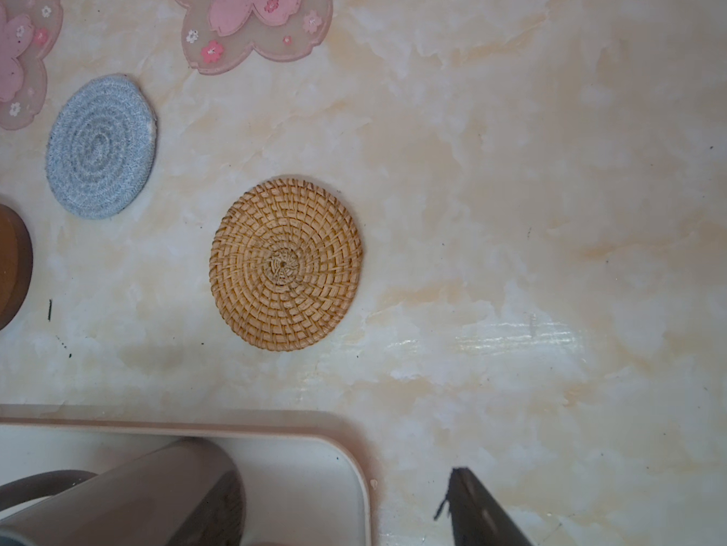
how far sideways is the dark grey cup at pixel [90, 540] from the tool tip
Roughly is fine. left 4in
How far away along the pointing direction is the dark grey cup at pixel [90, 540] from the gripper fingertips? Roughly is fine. 1in
